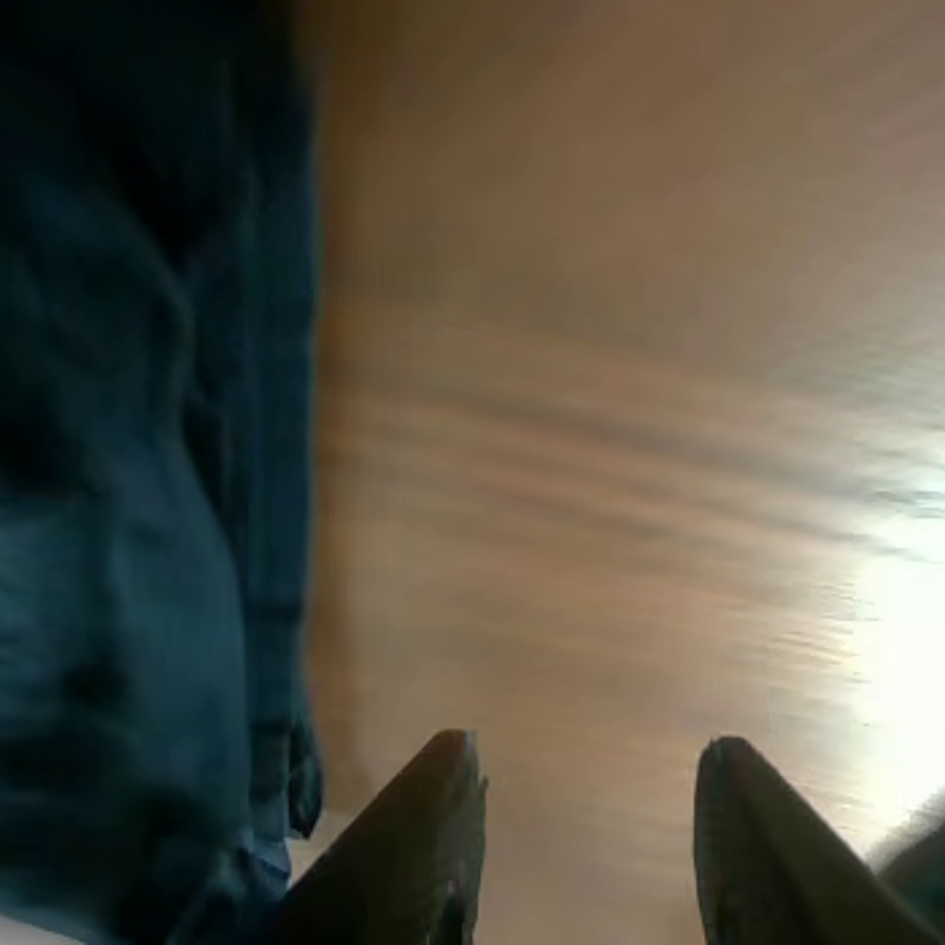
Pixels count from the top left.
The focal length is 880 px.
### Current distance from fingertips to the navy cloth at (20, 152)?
approximately 14.6 centimetres

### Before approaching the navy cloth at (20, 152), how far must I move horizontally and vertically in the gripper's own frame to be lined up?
left: 10.1 centimetres and up: 5.6 centimetres

